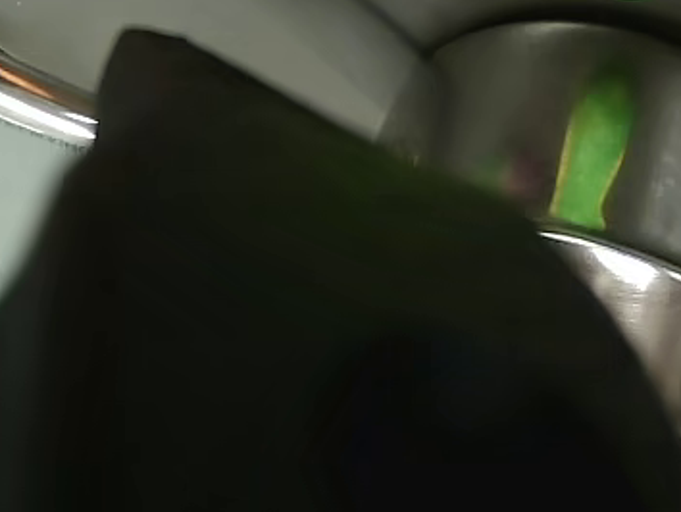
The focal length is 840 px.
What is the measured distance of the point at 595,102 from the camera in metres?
0.26

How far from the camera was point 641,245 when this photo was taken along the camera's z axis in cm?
22.6

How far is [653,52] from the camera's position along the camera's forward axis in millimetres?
264

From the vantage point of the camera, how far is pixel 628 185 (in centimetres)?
23.9

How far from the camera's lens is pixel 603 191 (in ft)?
0.78

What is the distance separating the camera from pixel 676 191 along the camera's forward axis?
239 mm
